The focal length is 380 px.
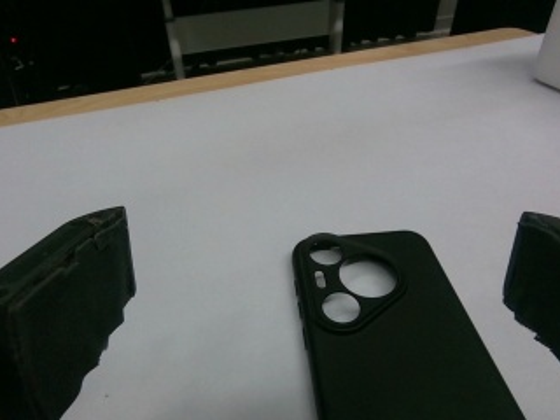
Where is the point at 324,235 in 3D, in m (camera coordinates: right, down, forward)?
(0.025, 0.014, 0.214)

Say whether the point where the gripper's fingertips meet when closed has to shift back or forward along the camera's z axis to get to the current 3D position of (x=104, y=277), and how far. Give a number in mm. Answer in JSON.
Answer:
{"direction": "back", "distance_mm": 37}

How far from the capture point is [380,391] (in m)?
0.15

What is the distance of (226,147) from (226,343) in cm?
18.0

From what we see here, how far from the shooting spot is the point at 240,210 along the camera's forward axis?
252 millimetres

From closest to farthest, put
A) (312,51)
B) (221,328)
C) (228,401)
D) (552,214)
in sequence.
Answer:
(228,401), (221,328), (552,214), (312,51)

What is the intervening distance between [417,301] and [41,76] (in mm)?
1990

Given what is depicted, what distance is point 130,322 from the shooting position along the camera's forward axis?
188mm

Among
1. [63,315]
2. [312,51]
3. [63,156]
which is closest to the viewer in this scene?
[63,315]

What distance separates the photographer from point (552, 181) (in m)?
0.27

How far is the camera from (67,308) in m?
0.07

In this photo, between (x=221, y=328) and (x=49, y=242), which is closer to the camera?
(x=49, y=242)

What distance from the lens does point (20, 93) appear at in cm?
126.8

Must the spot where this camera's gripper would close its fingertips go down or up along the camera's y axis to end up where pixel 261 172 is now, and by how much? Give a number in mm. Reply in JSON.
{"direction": "up", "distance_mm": 36}

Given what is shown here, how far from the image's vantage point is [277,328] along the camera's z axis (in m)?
0.18

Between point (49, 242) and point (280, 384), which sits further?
point (280, 384)

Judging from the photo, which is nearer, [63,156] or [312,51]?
[63,156]

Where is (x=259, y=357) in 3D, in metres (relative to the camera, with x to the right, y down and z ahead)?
(-0.009, 0.067, 0.172)

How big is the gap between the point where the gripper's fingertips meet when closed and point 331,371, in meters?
0.07

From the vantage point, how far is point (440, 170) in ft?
0.93

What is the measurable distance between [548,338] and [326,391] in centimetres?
9.1

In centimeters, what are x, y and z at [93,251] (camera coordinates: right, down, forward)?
(-3.6, 0.8, 7.3)

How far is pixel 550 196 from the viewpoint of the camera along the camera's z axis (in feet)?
0.84

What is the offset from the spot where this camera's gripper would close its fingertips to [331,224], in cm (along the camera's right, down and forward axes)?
(2.2, 0.2, 12.6)

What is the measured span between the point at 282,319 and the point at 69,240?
0.13 metres

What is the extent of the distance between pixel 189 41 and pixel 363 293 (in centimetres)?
169.8

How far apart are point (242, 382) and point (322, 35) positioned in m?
1.92
